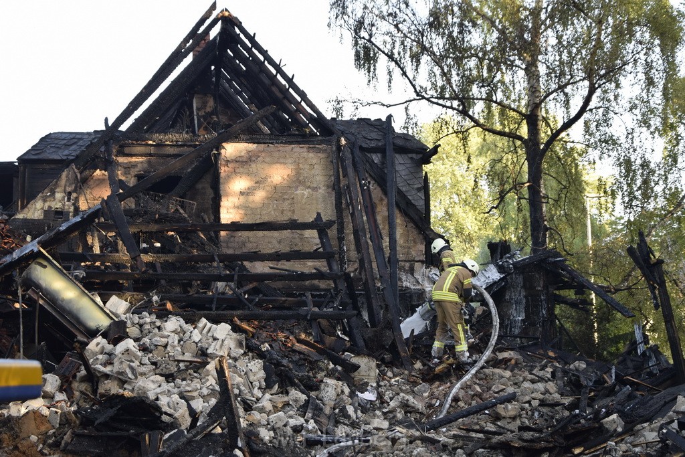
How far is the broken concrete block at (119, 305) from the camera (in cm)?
899.2
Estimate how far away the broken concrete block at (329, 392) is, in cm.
857.0
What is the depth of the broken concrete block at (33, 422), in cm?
650.8
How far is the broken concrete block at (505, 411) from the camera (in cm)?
846.9
